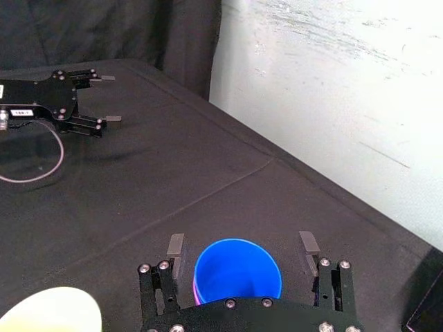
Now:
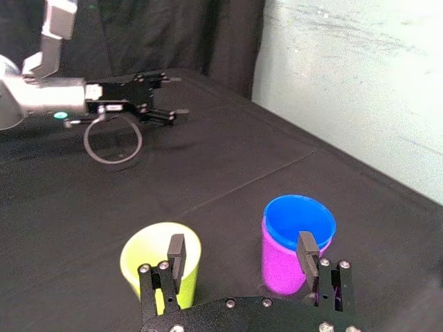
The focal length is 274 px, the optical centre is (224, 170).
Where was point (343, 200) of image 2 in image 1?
[299, 222]
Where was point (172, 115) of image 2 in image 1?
[99, 124]
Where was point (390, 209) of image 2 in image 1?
[349, 232]
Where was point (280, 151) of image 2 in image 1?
[233, 162]
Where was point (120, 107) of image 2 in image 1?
[31, 112]
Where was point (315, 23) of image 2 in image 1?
[277, 17]
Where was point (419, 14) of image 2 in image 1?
[380, 16]
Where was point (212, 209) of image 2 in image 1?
[146, 240]
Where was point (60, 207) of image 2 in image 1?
out of view
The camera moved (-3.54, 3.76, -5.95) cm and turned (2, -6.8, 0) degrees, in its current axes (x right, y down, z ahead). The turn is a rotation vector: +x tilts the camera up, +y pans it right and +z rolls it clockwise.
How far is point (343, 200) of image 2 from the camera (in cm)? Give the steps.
Match in image 1: (299, 222)
Lens distortion: small
With the camera's turn undone = (299, 222) rotated by (-2, 6.8, 0) degrees = (336, 234)
Disparity in y = 234 − 200 = 34 px
Pixels from centre = 234 − 170 = 64 px
Depth = (focal length × move down − pixels from centre × move ahead) / disparity = (274 × 3.76 − 64 × (-5.95)) / 34 = (1030.24 − (-380.8)) / 34 = 1411.04 / 34 = 41.5 cm
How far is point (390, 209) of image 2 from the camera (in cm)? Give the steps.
Match in image 1: (349, 232)
Lens distortion: small
With the camera's turn undone = (349, 232) rotated by (-2, 6.8, 0) degrees = (392, 247)
Disparity in y = 247 − 209 = 38 px
Pixels from centre = 247 − 170 = 77 px
Depth = (focal length × move down − pixels from centre × move ahead) / disparity = (274 × 3.76 − 77 × (-5.95)) / 38 = (1030.24 − (-458.15)) / 38 = 1488.39 / 38 = 39.2 cm
